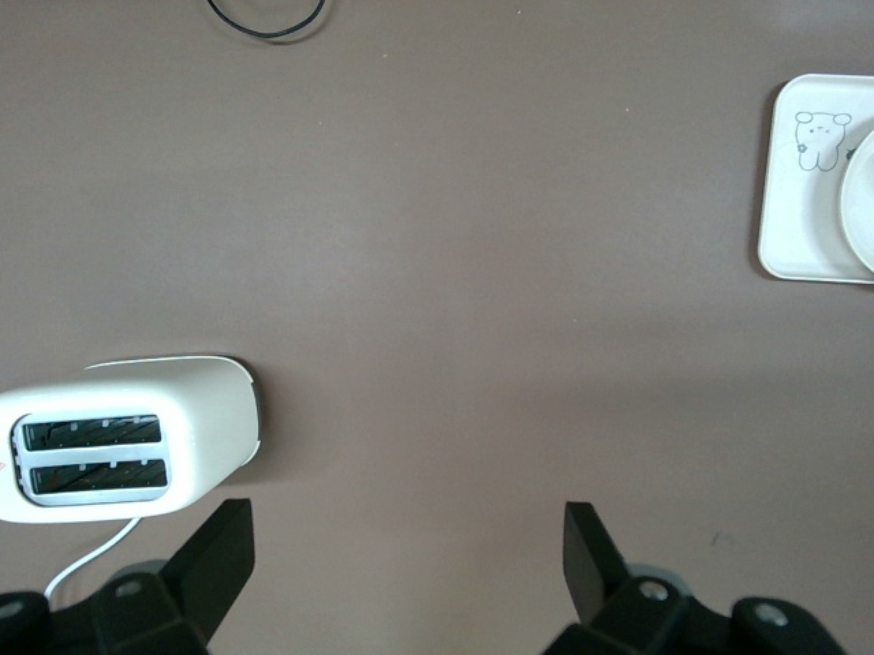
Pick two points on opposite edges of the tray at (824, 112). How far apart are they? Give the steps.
Real size ≈ 22.3 cm
Opposite edges: (815, 75), (815, 280)
Size in the image = 280 - 75 = 205 px
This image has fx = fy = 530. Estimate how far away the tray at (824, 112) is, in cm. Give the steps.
Distance from the camera = focal length * real size / size in the image = 530 * 22.3 / 205 = 57.7 cm
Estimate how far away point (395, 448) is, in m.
0.631
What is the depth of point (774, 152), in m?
0.582
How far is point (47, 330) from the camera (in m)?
0.630
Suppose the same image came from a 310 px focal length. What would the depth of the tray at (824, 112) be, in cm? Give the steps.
Distance from the camera = focal length * real size / size in the image = 310 * 22.3 / 205 = 33.7 cm
